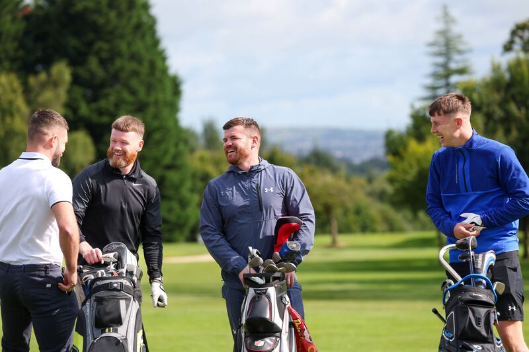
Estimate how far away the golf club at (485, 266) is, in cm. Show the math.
Opposite edges: (488, 250), (488, 278)
True size ≈ 20.1 cm
Apparent size = 278 − 250 = 28 px
Focal length ≈ 1580 px
Distance from the camera = focal length × true size ÷ apparent size = 1580 × 20.1 ÷ 28 = 1134.2 cm
